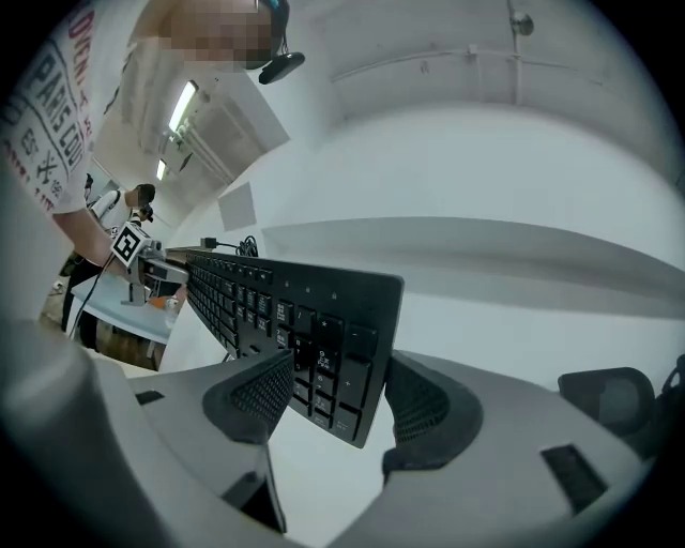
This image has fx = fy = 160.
depth of pixel x=311, y=377
Answer: 91 mm.
depth of pixel x=389, y=131
Answer: 782 mm.
depth of pixel x=412, y=362
Answer: 65 mm.
depth of pixel x=311, y=133
Answer: 1010 mm.
depth of pixel x=385, y=194
Answer: 482 mm.
depth of pixel x=316, y=362
Answer: 89 mm.
400 mm — is pixel x=228, y=234 closer than that to the camera? True or false?
Answer: False.
